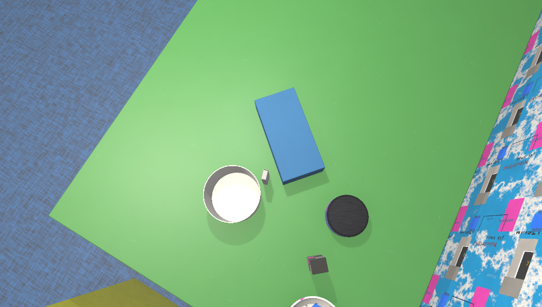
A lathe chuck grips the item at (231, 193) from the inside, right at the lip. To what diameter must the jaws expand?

4.4 in.

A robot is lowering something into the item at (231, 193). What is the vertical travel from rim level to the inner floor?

2.5 in.

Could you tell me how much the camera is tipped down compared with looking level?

76 degrees.

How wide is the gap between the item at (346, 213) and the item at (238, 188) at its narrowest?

5.4 in.

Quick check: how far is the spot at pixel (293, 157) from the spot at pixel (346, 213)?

6.1 in.

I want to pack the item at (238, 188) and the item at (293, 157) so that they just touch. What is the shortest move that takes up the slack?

1.9 in.

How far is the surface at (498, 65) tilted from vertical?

90 degrees.

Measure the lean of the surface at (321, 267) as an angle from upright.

90 degrees.

